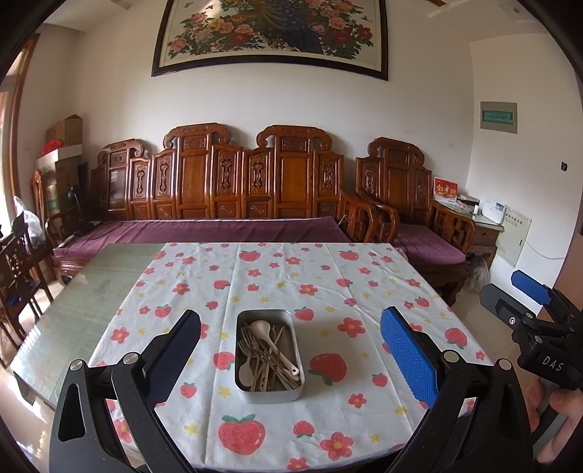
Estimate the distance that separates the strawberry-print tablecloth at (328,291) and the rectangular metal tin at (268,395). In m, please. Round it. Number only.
0.39
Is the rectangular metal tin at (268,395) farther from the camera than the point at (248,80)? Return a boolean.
False
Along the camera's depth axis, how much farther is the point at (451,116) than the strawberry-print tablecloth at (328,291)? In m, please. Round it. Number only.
0.72
